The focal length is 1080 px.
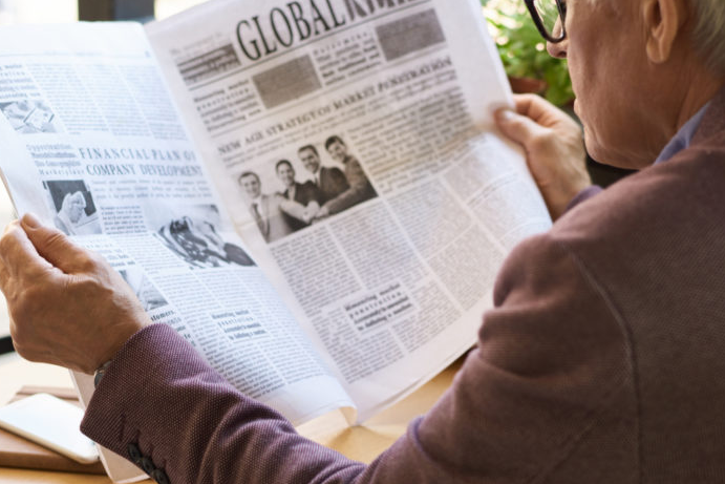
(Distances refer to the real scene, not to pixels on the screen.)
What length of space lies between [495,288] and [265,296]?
32 centimetres

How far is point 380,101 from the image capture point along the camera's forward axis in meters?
1.02

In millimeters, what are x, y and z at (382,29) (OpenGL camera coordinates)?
(19, 199, -1020)

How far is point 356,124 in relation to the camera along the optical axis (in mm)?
1010

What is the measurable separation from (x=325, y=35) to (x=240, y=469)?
1.52ft

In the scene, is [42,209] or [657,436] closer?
[657,436]

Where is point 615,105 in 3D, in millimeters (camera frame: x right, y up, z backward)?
(177, 95, -752)

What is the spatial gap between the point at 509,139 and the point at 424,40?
0.13 metres

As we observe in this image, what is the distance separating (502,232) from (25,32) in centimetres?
45

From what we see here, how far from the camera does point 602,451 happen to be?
567 millimetres

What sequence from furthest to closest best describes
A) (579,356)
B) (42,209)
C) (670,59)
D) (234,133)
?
1. (234,133)
2. (42,209)
3. (670,59)
4. (579,356)

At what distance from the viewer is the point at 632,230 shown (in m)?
0.58

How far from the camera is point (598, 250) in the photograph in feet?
1.88

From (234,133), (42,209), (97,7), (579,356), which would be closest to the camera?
(579,356)

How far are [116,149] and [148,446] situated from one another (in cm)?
28

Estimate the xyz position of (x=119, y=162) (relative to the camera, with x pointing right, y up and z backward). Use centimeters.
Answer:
(-20, 6, -89)

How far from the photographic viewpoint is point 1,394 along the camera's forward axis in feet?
3.33

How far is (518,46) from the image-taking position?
1.36m

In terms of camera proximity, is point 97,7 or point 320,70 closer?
point 320,70

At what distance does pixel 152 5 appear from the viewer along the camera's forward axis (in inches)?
58.1

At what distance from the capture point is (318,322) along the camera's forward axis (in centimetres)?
93

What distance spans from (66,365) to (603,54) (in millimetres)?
442
